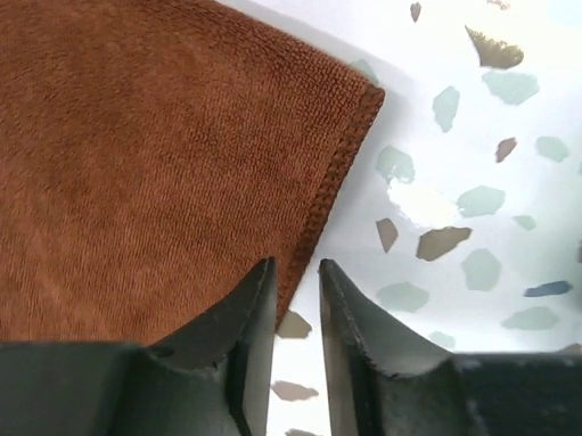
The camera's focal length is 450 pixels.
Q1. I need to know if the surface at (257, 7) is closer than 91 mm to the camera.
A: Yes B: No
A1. B

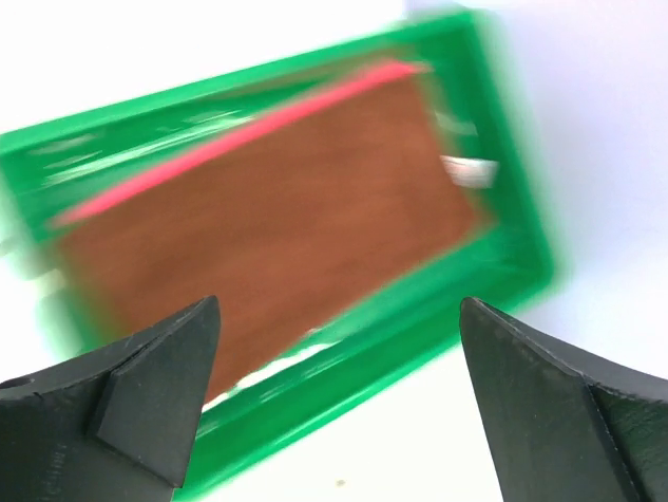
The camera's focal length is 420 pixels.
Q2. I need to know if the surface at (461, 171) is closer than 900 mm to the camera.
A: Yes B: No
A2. A

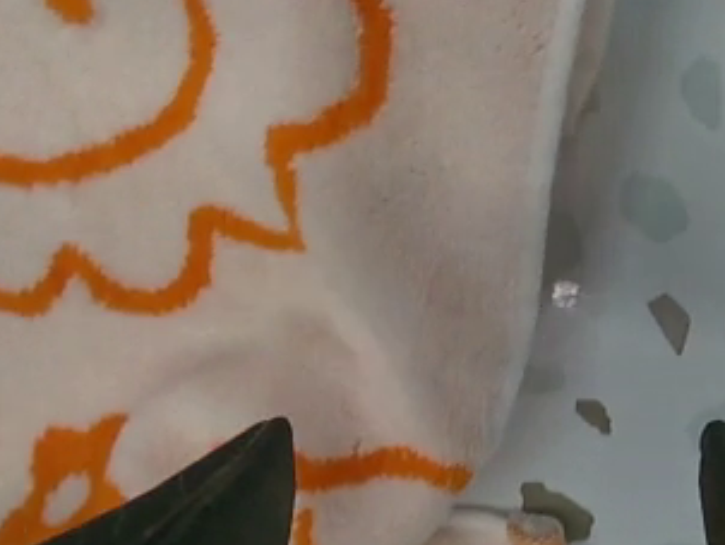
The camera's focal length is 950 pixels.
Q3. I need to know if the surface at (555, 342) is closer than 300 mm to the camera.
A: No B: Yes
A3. B

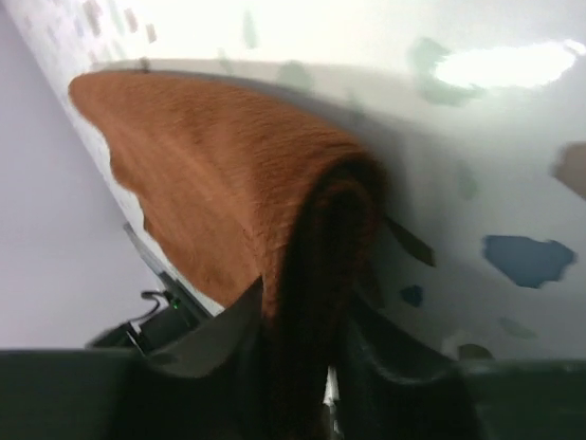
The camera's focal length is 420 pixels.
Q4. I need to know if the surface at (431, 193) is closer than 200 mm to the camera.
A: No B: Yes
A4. B

